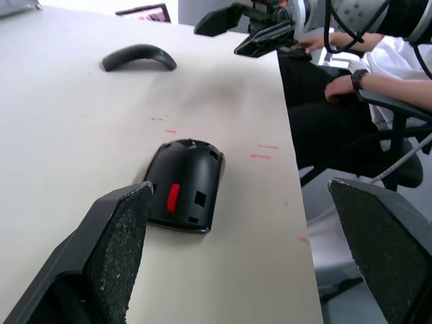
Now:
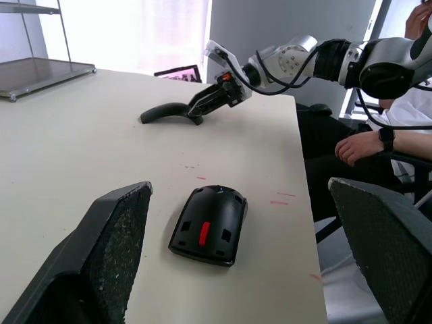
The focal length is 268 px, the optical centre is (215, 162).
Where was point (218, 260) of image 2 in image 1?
[191, 228]
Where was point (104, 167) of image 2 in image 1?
[53, 123]
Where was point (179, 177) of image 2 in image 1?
[145, 131]
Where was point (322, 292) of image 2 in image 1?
[311, 257]
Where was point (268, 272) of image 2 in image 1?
[250, 237]
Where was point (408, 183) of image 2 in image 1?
[385, 131]
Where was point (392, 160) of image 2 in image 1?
[370, 106]
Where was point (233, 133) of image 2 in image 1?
[208, 79]
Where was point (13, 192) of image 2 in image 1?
out of view
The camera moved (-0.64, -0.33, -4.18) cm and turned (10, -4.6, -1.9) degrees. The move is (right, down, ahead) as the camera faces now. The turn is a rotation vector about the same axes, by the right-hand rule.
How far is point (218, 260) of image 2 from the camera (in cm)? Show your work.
Match in image 1: (191, 228)
Lens distortion: small
Without the rotation = (191, 228) rotated by (-10, 4.6, 1.9) degrees = (209, 279)
Disparity in y = 279 - 260 = 19 px
Pixels from centre = 279 - 162 = 117 px
Depth = (focal length * move down - pixels from centre * move ahead) / disparity = (268 * (-0.33) - 117 * (-4.18)) / 19 = (-88.44 - (-489.06)) / 19 = 400.62 / 19 = 21.1 cm
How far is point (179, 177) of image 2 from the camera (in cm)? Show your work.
Match in image 1: (145, 131)
Lens distortion: small
Without the rotation = (145, 131) rotated by (-10, 4.6, 1.9) degrees = (168, 176)
Disparity in x = 168 - 179 = -11 px
Pixels from centre = 168 - 215 = -47 px
Depth = (focal length * move right - pixels from centre * move ahead) / disparity = (268 * (-0.64) - (-47) * (-4.18)) / (-11) = (-171.52 - 196.46) / (-11) = -367.98 / (-11) = 33.5 cm
